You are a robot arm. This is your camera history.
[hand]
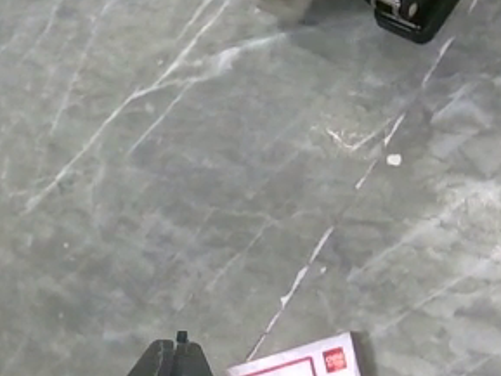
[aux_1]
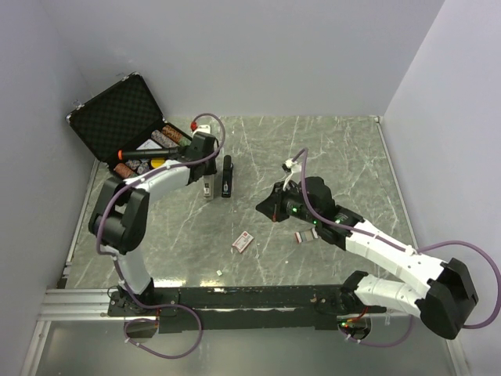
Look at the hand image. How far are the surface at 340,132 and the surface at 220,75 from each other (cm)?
~8.5 cm
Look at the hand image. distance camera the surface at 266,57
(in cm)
Close to 38.2 cm.
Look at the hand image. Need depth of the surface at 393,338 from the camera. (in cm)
It's 30.5 cm away.
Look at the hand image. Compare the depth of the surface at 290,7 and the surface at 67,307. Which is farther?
It would be the surface at 67,307.
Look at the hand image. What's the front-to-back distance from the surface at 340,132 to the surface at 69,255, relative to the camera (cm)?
Around 6.9 cm, I think.
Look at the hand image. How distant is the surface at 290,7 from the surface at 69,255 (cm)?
Approximately 19.6 cm.
